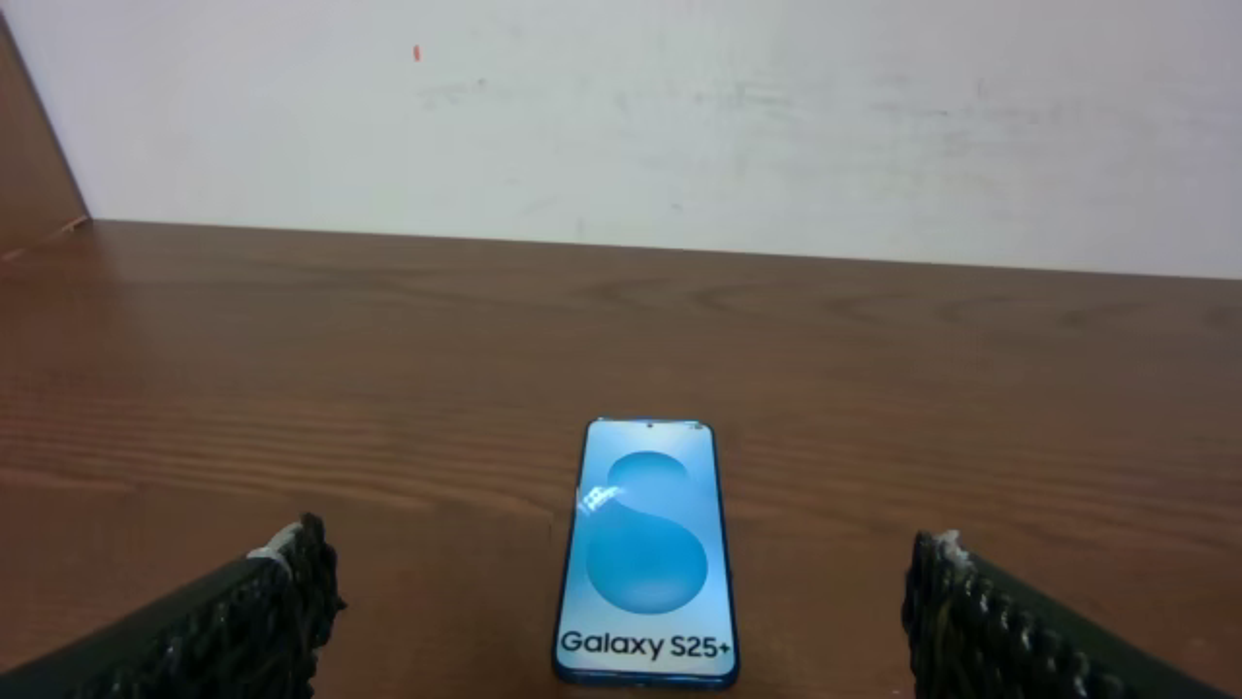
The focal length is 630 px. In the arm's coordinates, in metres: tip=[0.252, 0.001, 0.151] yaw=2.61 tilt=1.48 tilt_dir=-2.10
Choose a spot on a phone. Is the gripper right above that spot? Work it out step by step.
Phone: pixel (645, 612)
Spot straight below the gripper: below the picture
Offset right in the picture ≈ 0.014 m
Offset up in the picture ≈ 0.104 m
Picture right, in the arm's axes = (cos(yaw), sin(yaw)) = (cos(2.61), sin(2.61)) = (-0.862, 0.507)
Picture up, in the arm's axes = (-sin(yaw), cos(yaw)) = (-0.507, -0.862)
Move = offset right × picture right + offset up × picture up = 0.014 × (-0.862, 0.507) + 0.104 × (-0.507, -0.862) = (-0.065, -0.083) m
New position = tip + move = (0.252, 0.001) + (-0.065, -0.083) = (0.187, -0.082) m
Distance to move = √((-0.065)² + (-0.083)²) = 0.105 m
Lined up (within 0.02 m)? 0.105 ≥ 0.02, so no
